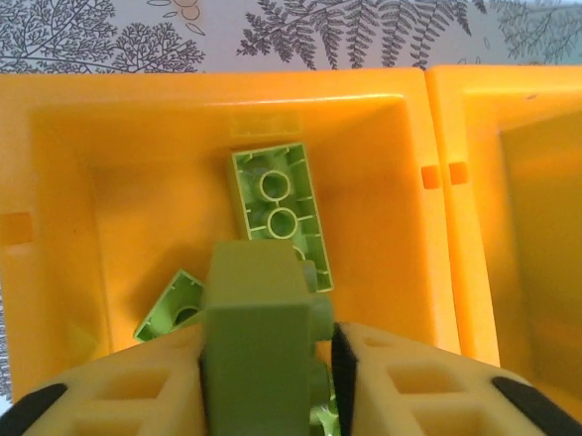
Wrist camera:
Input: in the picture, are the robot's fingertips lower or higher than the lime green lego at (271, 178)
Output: lower
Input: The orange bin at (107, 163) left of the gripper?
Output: yes
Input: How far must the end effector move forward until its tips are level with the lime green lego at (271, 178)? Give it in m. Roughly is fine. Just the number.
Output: 0.08
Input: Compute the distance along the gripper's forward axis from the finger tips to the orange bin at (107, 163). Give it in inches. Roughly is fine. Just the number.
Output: 3
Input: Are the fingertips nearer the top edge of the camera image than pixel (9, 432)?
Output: yes
